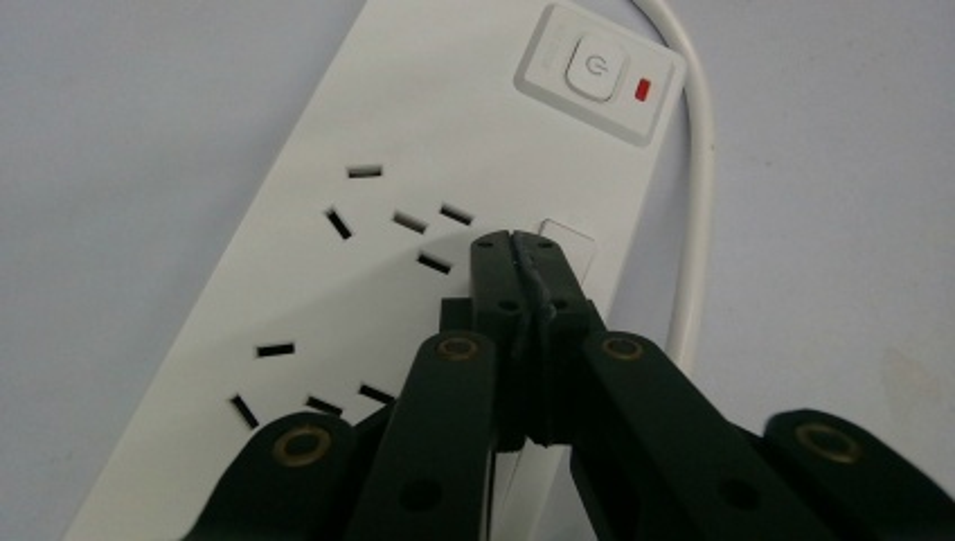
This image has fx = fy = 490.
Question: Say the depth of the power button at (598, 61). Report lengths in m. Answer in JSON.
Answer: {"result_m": 0.127}

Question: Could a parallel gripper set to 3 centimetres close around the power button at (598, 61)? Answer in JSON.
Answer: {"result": true}

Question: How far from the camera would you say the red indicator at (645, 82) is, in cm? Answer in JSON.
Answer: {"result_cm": 12.9}

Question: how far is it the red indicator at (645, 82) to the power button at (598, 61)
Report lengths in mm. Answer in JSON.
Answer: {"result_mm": 14}

